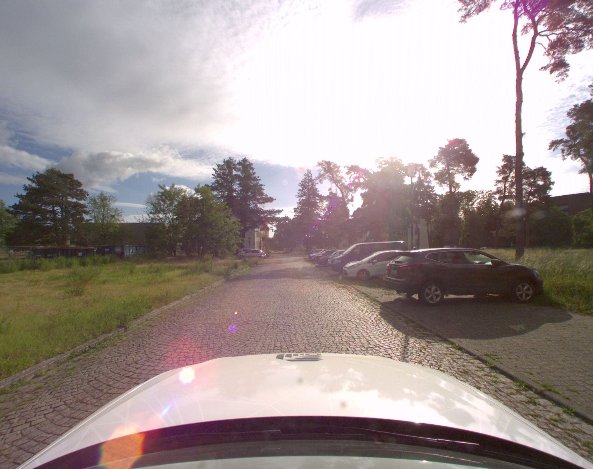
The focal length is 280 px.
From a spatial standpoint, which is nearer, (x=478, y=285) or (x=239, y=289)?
(x=478, y=285)

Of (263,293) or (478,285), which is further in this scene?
(263,293)

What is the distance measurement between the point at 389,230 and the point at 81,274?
160ft

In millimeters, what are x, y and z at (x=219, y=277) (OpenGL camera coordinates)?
(-3974, -2210, -14118)

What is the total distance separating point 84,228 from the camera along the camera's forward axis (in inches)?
2239

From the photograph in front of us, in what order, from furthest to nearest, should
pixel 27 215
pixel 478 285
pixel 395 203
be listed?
pixel 27 215
pixel 395 203
pixel 478 285

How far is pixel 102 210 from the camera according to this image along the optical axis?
6172 cm

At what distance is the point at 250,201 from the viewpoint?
5485cm

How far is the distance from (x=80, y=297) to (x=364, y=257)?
12716mm

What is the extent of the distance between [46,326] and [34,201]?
2693 inches

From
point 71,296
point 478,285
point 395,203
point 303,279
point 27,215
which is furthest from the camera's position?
point 27,215

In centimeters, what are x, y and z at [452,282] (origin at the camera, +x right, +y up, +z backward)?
(428, -131, -760)

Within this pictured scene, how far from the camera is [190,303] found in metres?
8.30

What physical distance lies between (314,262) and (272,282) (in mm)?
19628

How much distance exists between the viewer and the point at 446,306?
7433mm

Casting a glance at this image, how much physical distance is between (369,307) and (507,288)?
3.92m

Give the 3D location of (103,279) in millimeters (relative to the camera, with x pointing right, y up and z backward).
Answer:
(-8993, -2083, -12723)

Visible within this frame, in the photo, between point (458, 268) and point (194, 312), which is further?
point (458, 268)

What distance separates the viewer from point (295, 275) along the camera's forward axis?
52.8ft

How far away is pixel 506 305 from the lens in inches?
287

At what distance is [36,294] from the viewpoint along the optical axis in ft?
30.6

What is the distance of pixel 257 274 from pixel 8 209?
75.1 metres

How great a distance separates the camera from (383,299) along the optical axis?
854cm
